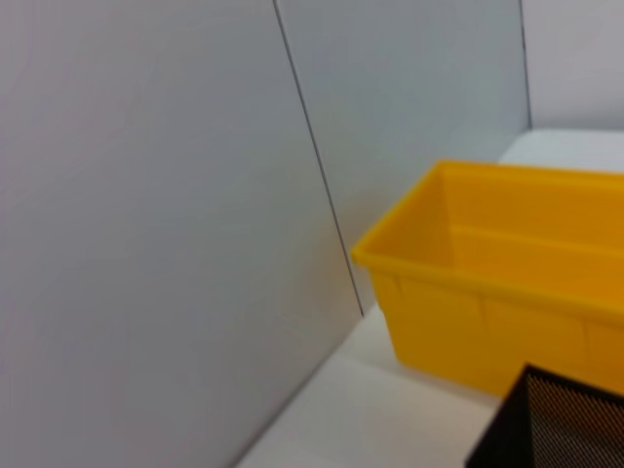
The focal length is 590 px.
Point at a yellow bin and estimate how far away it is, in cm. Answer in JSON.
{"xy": [494, 263], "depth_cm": 51.3}
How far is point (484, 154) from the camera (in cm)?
70.4
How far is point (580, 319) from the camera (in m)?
0.340
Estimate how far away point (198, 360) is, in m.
0.412
